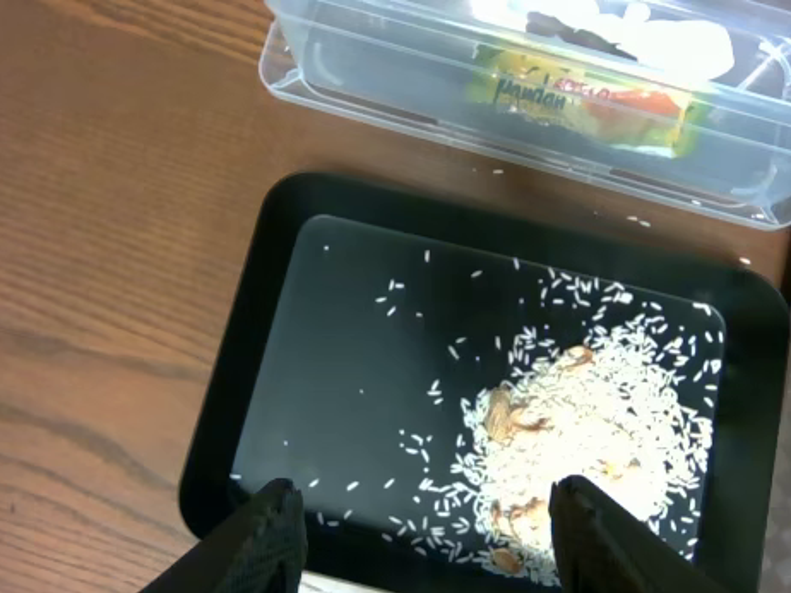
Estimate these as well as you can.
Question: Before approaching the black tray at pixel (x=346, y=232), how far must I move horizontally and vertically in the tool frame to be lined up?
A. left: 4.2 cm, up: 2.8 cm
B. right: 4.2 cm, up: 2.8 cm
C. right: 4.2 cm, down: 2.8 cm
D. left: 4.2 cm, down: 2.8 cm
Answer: D. left: 4.2 cm, down: 2.8 cm

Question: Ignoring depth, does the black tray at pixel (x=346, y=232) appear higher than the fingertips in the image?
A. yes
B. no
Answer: A. yes

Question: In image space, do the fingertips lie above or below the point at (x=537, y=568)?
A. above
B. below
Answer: A. above

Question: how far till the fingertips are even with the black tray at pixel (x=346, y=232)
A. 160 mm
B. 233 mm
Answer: B. 233 mm

